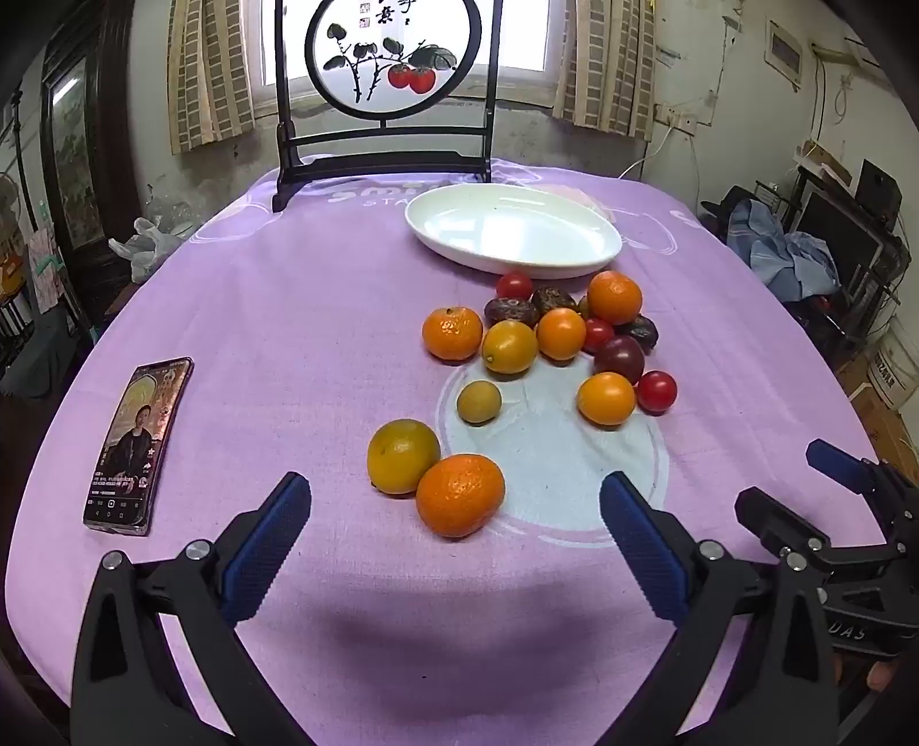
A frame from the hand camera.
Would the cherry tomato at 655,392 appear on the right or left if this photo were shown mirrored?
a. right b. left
b.
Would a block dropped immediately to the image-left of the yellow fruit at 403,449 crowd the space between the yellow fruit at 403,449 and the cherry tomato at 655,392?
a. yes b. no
b.
